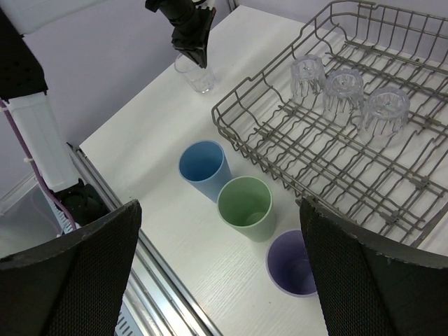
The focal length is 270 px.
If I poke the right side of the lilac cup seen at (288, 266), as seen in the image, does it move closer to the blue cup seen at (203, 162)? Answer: yes
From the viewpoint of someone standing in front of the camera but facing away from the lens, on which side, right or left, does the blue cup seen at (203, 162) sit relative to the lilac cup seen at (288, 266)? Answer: left
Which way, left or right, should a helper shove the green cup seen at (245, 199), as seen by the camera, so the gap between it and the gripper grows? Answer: right
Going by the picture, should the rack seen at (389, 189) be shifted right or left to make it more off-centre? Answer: right
